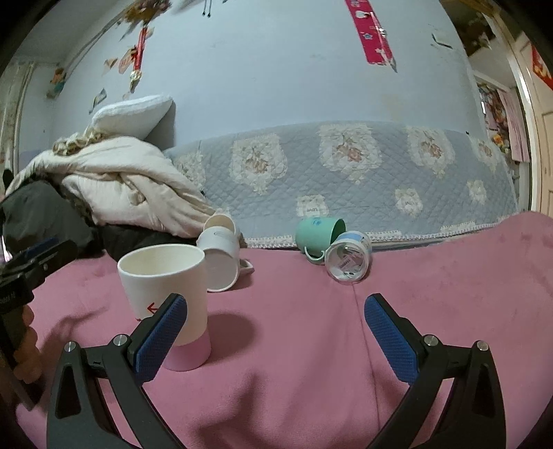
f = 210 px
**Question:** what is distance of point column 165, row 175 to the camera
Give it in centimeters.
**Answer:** Close to 48.3 cm.

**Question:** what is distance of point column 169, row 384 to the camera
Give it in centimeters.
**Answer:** Close to 13.8 cm.

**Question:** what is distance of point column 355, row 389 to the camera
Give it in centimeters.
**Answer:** Close to 14.4 cm.

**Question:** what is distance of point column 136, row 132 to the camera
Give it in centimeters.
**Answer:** Close to 65.2 cm.

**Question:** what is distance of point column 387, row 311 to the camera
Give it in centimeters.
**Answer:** Close to 8.6 cm.

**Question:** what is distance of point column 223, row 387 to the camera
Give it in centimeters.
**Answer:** Close to 14.6 cm.

